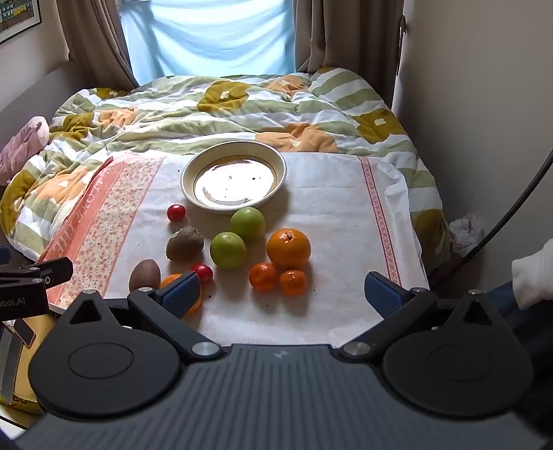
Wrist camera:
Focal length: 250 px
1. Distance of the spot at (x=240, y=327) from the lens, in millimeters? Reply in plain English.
The depth is 317 mm.
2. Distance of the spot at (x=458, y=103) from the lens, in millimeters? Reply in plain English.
The depth is 771 mm.
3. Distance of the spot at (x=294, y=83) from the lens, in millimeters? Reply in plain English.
The depth is 1234 mm.
